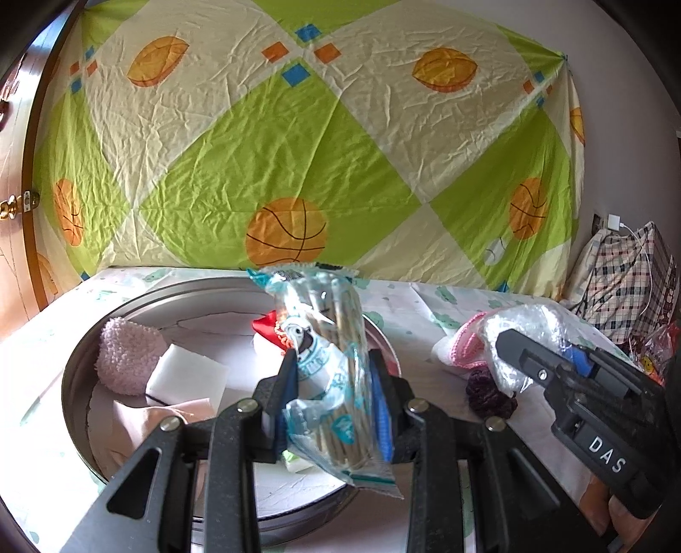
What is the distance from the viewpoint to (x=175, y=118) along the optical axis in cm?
32.0

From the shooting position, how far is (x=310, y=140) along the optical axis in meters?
0.37

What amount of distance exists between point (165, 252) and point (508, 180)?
0.74 m

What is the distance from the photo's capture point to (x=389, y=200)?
432 millimetres

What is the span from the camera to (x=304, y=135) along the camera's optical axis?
36.7 cm

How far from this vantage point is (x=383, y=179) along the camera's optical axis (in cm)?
41.2

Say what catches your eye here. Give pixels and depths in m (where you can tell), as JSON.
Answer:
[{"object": "tray", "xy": [77, 370]}, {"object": "packet", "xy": [328, 353], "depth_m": 0.101}]

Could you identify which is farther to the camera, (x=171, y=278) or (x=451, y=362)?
(x=171, y=278)

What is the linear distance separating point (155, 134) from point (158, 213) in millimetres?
155

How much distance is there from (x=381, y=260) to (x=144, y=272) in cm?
48.9

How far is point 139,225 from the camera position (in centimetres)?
39.6

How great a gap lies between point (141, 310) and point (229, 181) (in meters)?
0.26

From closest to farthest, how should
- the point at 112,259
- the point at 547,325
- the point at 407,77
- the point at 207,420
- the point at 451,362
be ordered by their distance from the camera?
the point at 207,420 → the point at 547,325 → the point at 451,362 → the point at 407,77 → the point at 112,259

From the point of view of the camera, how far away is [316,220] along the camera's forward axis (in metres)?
0.44

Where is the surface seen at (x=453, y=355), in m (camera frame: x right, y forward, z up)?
(0.113, 0.220, -0.060)

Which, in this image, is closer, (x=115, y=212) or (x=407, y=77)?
(x=407, y=77)

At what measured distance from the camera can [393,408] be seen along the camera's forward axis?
0.254 ft

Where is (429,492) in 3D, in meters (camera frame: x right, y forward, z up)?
(0.022, 0.043, -0.045)
